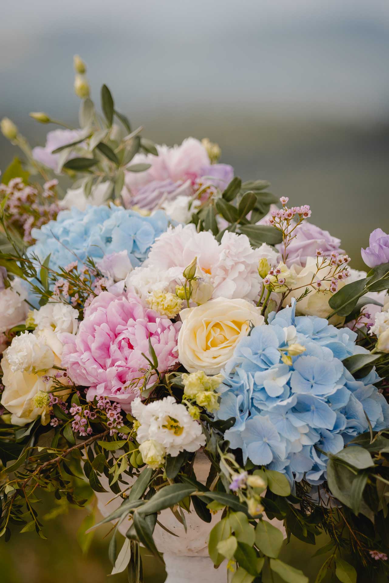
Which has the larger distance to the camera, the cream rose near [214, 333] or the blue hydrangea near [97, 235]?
blue hydrangea
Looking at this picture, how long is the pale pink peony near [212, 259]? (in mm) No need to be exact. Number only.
110
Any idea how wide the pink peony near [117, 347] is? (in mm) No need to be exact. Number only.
95
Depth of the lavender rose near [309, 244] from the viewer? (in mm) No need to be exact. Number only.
631
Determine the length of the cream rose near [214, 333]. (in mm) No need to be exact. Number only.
74
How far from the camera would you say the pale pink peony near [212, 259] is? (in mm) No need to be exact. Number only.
584
